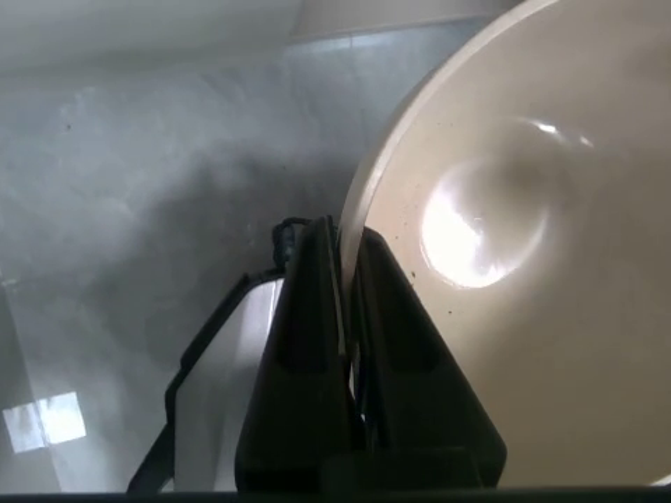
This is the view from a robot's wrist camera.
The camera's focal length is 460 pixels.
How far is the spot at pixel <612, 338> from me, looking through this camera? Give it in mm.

Looks like 169 mm.

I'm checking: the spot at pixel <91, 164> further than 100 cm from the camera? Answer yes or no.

no

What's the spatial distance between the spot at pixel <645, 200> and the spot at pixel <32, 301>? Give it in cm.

That's roughly 71.7 cm.

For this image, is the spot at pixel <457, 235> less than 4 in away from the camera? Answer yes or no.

no

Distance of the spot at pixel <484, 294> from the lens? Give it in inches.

That's 7.2 in.

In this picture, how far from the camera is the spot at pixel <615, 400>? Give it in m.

The depth is 0.159 m.

